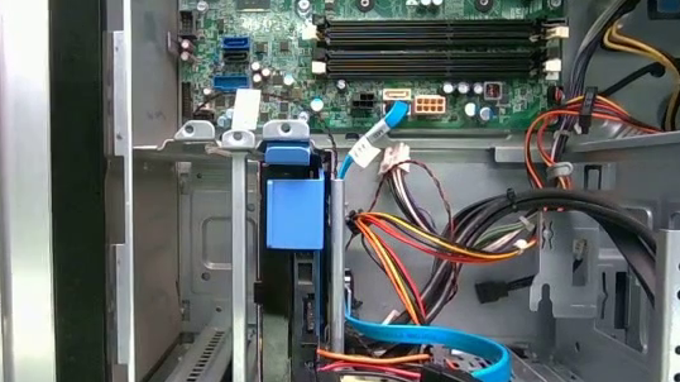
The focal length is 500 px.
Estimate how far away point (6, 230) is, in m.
0.36
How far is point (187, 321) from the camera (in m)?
0.35
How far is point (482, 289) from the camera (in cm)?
33.9
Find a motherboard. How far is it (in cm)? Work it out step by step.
Location: (336, 1)
Endpoints: (181, 10), (563, 10)
Span in pixels = 563 - 181 = 382 px
Physical span: about 24.4 cm
Distance = focal length * physical span / span in pixels = 500 * 24.4 / 382 = 31.9 cm
